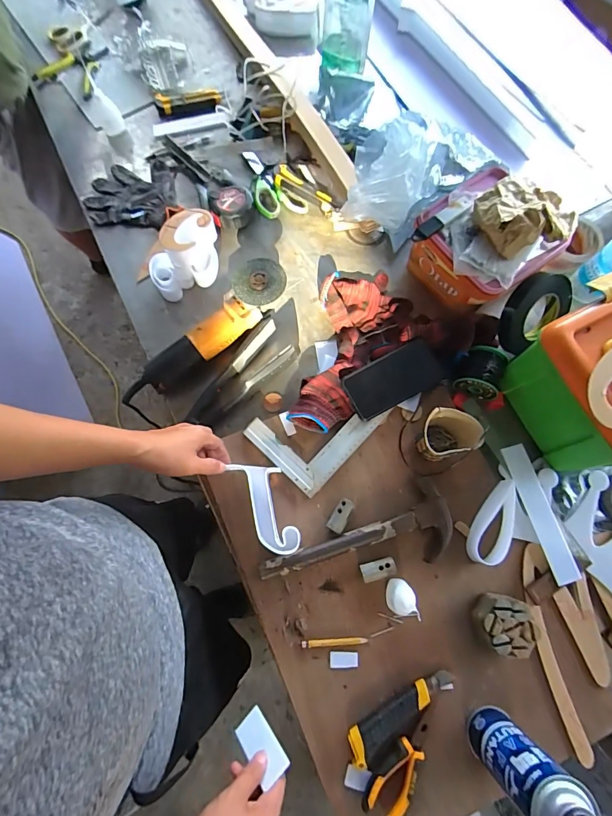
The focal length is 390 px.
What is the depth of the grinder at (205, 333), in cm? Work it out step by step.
Edge pixels: (270, 260), (126, 404)
True span parallel to the image plane ≈ 33.8 cm
Span in pixels = √((270 - 126)² + (404 - 260)²) = 204 px
Distance = focal length × true span / span in pixels = 390 × 33.8 / 204 = 64.6 cm
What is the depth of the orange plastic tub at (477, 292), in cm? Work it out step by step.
Edge pixels: (409, 272), (507, 174)
True span parallel to the image plane ≈ 23.7 cm
Span in pixels = √((507 - 409)² + (272 - 174)²) = 139 px
Distance = focal length × true span / span in pixels = 390 × 23.7 / 139 = 66.5 cm
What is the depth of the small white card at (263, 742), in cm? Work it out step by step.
Edge pixels: (246, 716), (278, 781)
True span parallel to the image plane ≈ 8.9 cm
Span in pixels = √((278 - 246)² + (781 - 716)²) = 72 px
Distance = focal length × true span / span in pixels = 390 × 8.9 / 72 = 48.2 cm
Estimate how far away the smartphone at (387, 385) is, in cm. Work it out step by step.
Edge pixels: (352, 406), (438, 359)
True span parallel to the image plane ≈ 16.1 cm
Span in pixels = √((438 - 352)² + (406 - 359)²) = 98 px
Distance = focal length × true span / span in pixels = 390 × 16.1 / 98 = 64.1 cm
